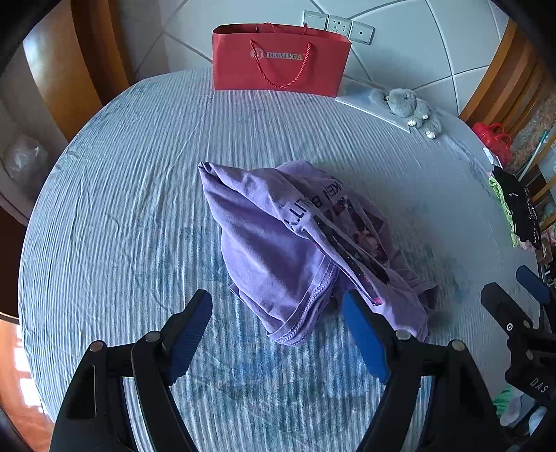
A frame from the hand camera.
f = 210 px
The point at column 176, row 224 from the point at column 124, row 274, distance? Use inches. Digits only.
2.8
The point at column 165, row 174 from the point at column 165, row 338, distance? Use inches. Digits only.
7.8
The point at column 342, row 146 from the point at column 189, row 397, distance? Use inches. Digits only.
12.4
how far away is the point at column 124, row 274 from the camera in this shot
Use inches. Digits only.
6.4
